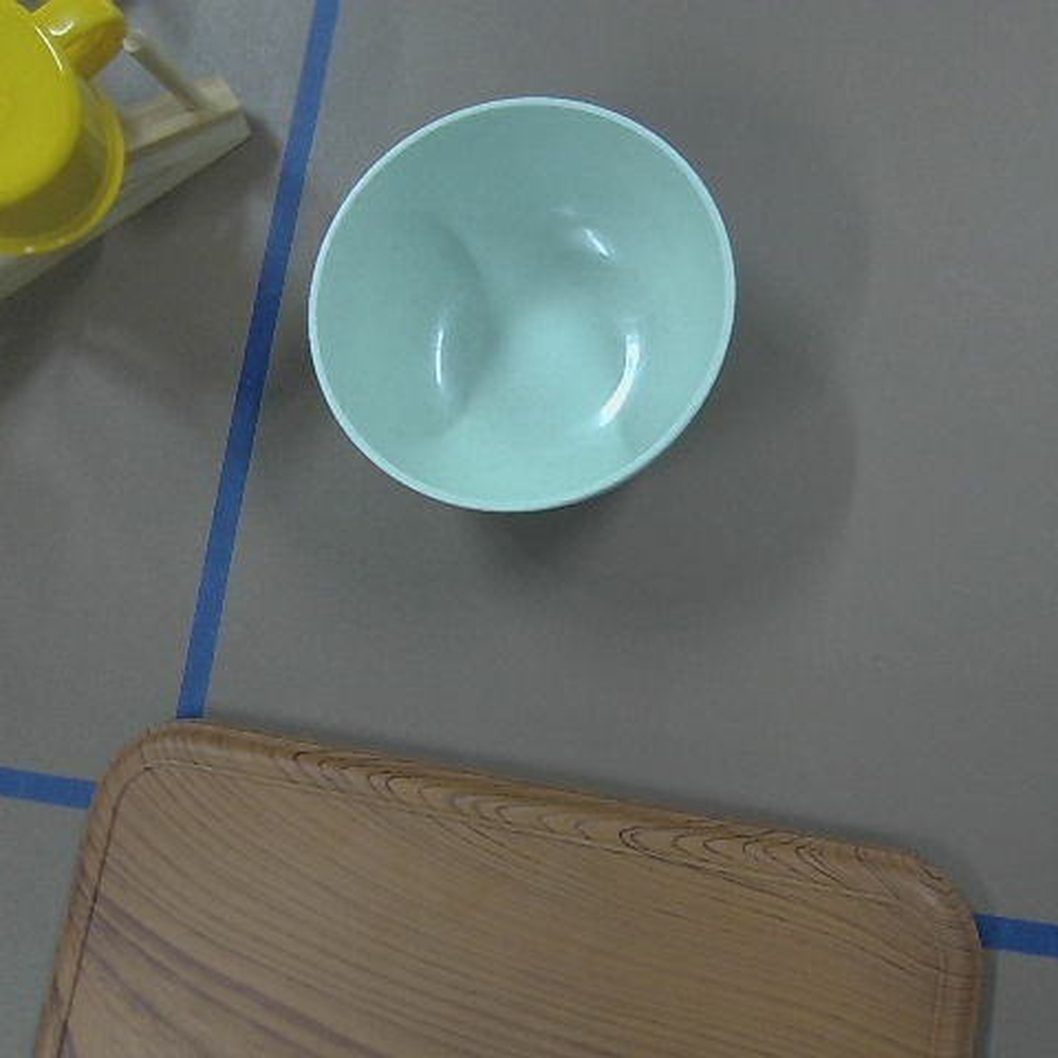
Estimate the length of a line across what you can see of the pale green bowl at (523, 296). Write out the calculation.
Physical size ≈ 13.4 cm
Edge pixels: (311, 305), (732, 305)
Apparent size = 732 - 311 = 421 px
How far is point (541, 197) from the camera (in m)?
0.357
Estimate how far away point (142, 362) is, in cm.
39.4
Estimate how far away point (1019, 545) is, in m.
0.345
